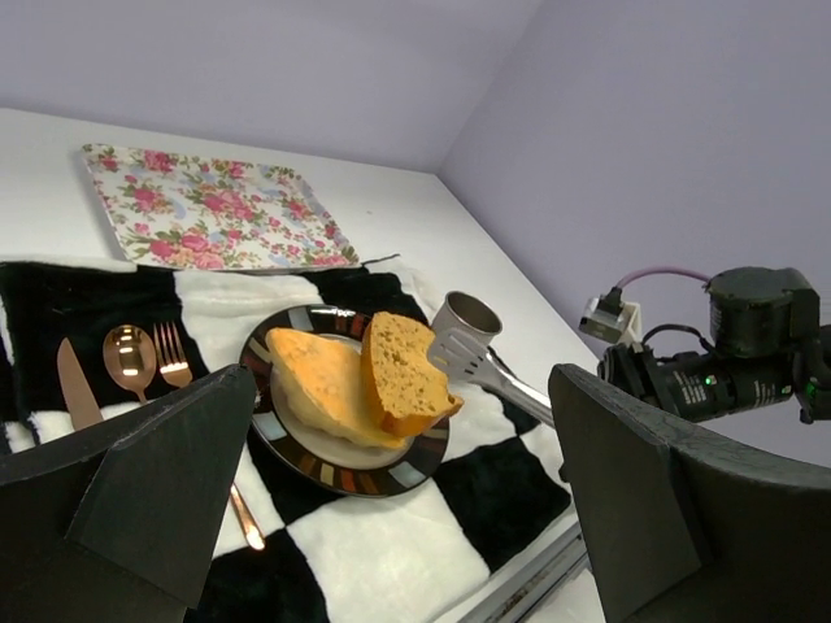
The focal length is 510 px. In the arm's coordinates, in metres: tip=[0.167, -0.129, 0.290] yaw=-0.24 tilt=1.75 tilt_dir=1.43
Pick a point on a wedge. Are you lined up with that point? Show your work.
Wedge: at (314, 377)
Going straight down, the gripper lands: below the image
Error right in the image ≈ 0.029 m
Error up in the image ≈ 0.206 m
Image right, in the arm's axes = (cos(yaw), sin(yaw)) = (cos(-0.24), sin(-0.24)) = (0.971, -0.238)
Image up, in the arm's axes = (-sin(yaw), cos(yaw)) = (0.238, 0.971)
Move = error right × image right + error up × image up = 0.029 × (0.971, -0.238) + 0.206 × (0.238, 0.971) = (0.077, 0.193) m
Target = tip + move = (0.167, -0.129) + (0.077, 0.193) = (0.244, 0.064) m
Length of the move = √(0.077² + 0.193²) = 0.208 m
Lined up (within 0.02 m)? 0.208 ≥ 0.02, so no
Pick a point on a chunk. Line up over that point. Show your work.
Chunk: at (400, 370)
Going straight down, the gripper lands: below the image
Error right in the image ≈ 0.100 m
Error up in the image ≈ 0.226 m
Image right, in the arm's axes = (cos(yaw), sin(yaw)) = (cos(-0.24), sin(-0.24)) = (0.971, -0.238)
Image up, in the arm's axes = (-sin(yaw), cos(yaw)) = (0.238, 0.971)
Move = error right × image right + error up × image up = 0.100 × (0.971, -0.238) + 0.226 × (0.238, 0.971) = (0.151, 0.196) m
Target = tip + move = (0.167, -0.129) + (0.151, 0.196) = (0.318, 0.067) m
Length of the move = √(0.151² + 0.196²) = 0.247 m
Lined up before moving (within 0.02 m)? 0.247 ≥ 0.02, so no
